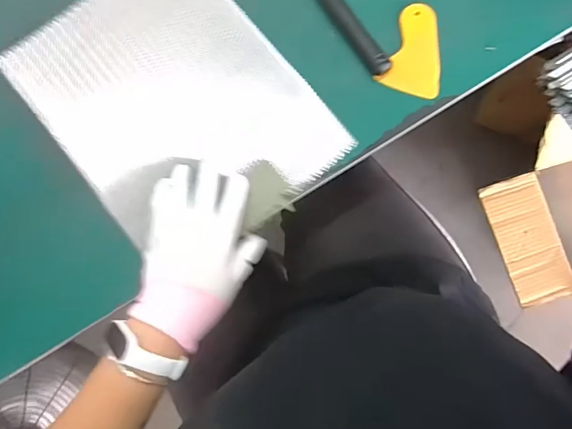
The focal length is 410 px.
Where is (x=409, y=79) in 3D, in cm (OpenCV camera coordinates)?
(13.7, -14.9, 44.2)

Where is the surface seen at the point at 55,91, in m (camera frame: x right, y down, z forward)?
(-0.256, -0.138, 0.468)

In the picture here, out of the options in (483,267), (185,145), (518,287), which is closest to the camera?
(185,145)

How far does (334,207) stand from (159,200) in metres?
0.253

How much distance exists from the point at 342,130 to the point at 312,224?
0.612 feet

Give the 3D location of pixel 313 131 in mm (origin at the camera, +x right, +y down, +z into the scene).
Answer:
(33, -94, 462)

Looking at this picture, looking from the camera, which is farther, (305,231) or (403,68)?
(305,231)

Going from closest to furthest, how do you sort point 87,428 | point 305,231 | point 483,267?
1. point 87,428
2. point 305,231
3. point 483,267

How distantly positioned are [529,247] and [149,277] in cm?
69.0

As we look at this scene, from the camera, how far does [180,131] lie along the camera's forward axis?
19.00 inches

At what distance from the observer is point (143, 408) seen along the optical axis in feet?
1.283

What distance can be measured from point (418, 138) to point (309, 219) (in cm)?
71.2

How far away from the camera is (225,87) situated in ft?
1.562

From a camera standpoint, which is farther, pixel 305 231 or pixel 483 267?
pixel 483 267

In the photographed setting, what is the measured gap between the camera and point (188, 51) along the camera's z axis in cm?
47.5

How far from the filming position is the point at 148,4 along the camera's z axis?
0.471 meters

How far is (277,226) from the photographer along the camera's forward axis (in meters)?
0.712

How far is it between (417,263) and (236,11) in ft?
1.241

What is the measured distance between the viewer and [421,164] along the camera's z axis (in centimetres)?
119.1

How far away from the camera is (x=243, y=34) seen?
469 mm

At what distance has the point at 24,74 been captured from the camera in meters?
0.468

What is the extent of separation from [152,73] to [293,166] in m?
0.194

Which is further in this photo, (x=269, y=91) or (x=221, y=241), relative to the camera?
(x=269, y=91)
